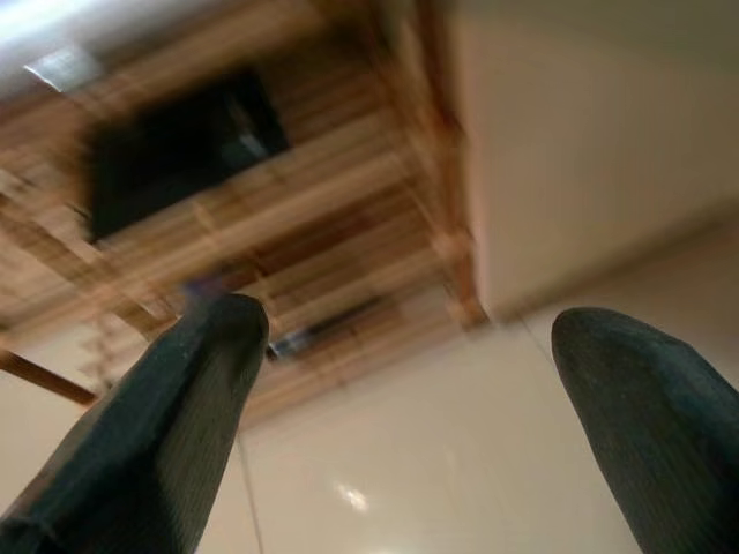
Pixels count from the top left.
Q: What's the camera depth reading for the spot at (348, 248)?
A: About 0.730 metres.
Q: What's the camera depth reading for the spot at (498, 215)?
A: About 0.603 metres.
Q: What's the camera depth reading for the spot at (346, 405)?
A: About 0.860 metres.
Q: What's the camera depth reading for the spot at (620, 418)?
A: About 0.077 metres.
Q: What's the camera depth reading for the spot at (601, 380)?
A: About 0.083 metres.
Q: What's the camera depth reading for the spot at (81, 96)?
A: About 0.341 metres.
